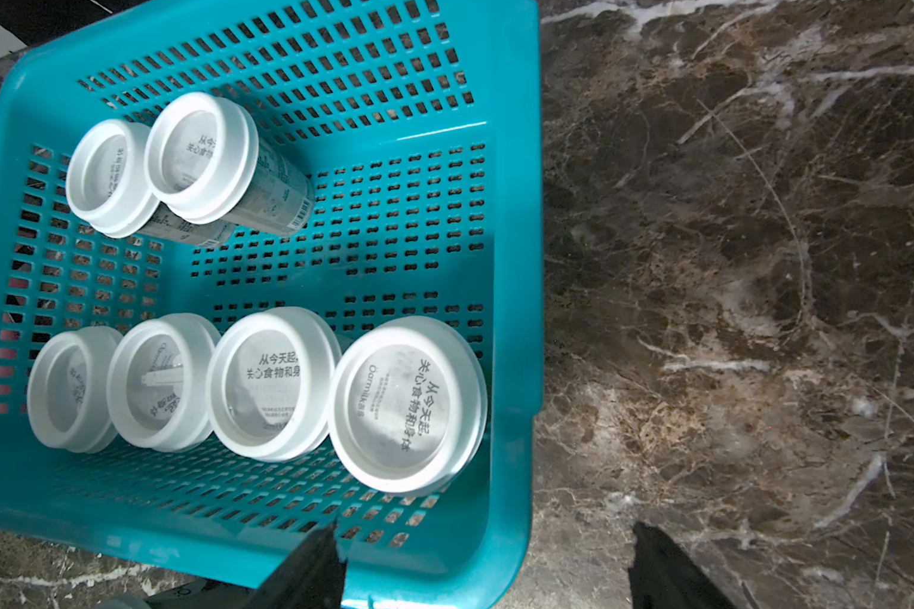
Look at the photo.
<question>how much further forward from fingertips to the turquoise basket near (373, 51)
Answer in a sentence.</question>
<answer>Moving straight along its axis, the tool tip reaches the level of the turquoise basket near (373, 51) after 0.206 m.</answer>
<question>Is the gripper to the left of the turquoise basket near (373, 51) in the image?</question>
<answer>Nope.</answer>
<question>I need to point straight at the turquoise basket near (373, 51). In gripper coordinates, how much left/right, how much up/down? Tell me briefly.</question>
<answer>Shift 0.064 m to the left and 0.110 m up.</answer>
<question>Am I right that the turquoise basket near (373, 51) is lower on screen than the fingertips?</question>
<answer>Nope.</answer>
